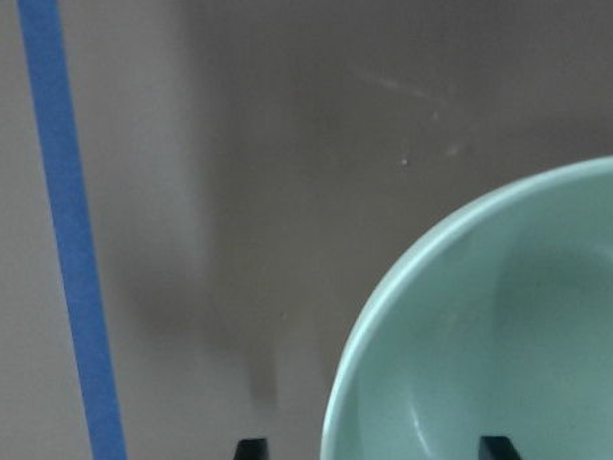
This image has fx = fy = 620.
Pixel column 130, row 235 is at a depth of 6.9 inches.
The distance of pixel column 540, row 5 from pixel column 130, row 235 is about 5.1 inches.
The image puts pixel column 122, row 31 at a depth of 6.5 inches.
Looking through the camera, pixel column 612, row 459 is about 7.3 inches away.
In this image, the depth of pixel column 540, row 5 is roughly 6.7 inches.
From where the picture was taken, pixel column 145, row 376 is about 7.2 inches away.
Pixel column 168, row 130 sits 6.7 inches from the camera.
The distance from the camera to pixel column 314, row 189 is 6.9 inches.
